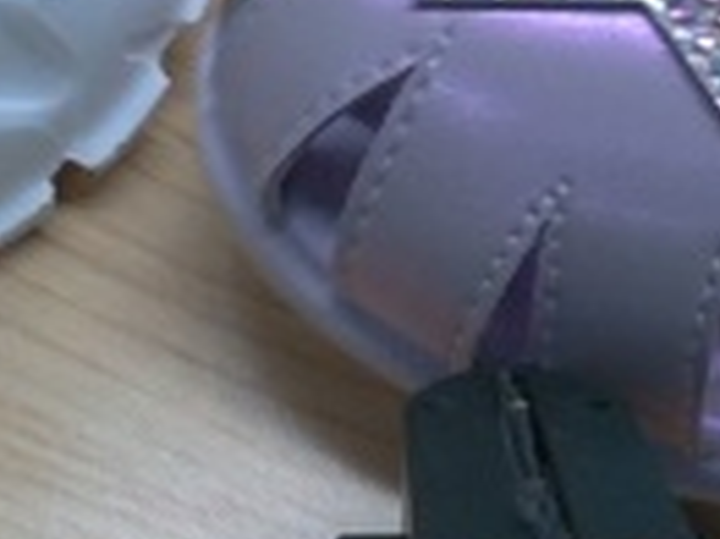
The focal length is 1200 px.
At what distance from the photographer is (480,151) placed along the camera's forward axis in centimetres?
9.1

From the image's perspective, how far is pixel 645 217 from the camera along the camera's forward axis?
103 mm

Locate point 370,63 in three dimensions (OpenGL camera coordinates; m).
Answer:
(0.001, 0.016, -0.094)

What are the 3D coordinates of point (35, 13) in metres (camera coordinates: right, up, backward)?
(-0.033, 0.025, -0.125)

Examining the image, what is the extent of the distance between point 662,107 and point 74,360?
2.74 inches

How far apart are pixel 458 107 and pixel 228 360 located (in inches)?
2.00

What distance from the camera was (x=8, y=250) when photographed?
5.46 inches

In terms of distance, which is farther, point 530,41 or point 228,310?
point 228,310

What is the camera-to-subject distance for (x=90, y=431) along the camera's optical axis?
0.126 metres

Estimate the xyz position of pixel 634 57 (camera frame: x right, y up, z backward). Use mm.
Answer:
(20, 15, -89)

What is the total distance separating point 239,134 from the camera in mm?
100

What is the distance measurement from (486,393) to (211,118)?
0.032 meters

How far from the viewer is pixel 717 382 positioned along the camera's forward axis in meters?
0.091

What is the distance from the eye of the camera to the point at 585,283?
0.090 m

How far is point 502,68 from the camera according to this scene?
90mm

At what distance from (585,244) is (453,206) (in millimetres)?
11

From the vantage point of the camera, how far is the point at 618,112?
9.1 cm

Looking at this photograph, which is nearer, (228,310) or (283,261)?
(283,261)

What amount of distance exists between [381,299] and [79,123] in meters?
0.053
